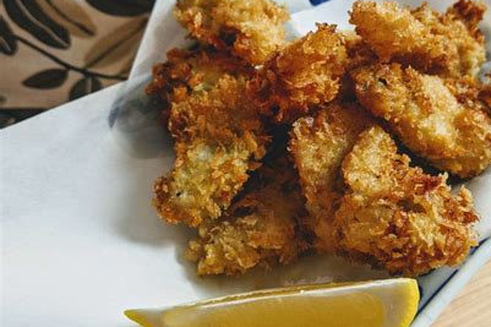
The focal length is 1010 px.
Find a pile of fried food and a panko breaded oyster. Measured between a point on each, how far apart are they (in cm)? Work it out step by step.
Pile of fried food: at (327, 131), depth: about 30.3 cm
Panko breaded oyster: at (206, 135), depth: about 31.3 cm
Difference in the image plane: about 3.7 cm
Depth difference = 31.3 - 30.3 = 1.0 cm
Straight-line distance = sqrt(difference in the image plane^2 + depth difference^2) = sqrt(3.7^2 + 1.0^2) = 3.8 cm
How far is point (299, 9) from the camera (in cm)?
37.2
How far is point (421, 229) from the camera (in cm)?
27.9
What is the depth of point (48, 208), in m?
0.314
